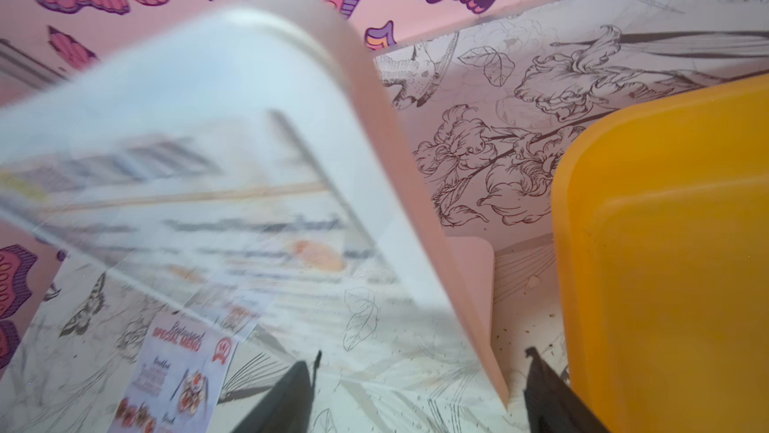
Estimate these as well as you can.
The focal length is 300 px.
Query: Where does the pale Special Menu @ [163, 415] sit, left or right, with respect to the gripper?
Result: left
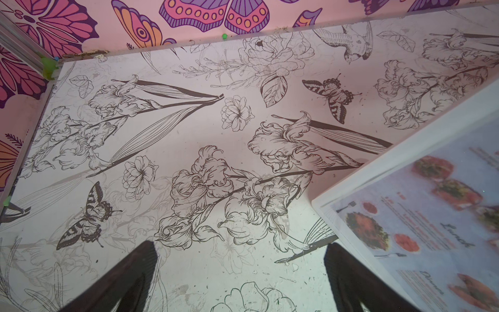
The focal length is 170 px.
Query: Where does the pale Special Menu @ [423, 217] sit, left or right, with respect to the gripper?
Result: right
